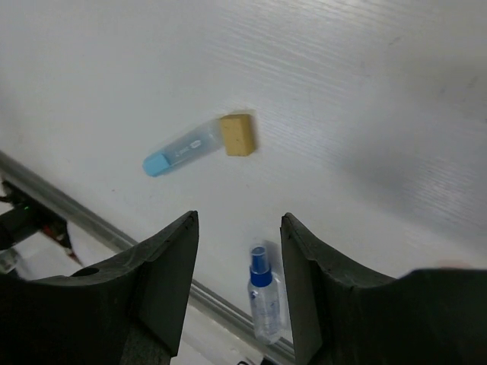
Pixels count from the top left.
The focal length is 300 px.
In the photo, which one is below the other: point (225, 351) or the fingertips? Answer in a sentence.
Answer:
In the photo, point (225, 351) is below the fingertips.
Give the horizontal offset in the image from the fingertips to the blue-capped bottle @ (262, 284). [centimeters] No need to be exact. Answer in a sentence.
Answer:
Centering the tool tip on the blue-capped bottle @ (262, 284) calls for a sideways translation of 2 cm right.
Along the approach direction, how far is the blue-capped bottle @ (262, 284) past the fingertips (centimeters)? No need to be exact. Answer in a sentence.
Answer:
The forward distance from the fingertips along the tool axis to the blue-capped bottle @ (262, 284) is 3 cm.
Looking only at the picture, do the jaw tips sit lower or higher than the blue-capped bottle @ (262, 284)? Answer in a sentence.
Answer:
In the picture, the jaw tips appear higher than the blue-capped bottle @ (262, 284).
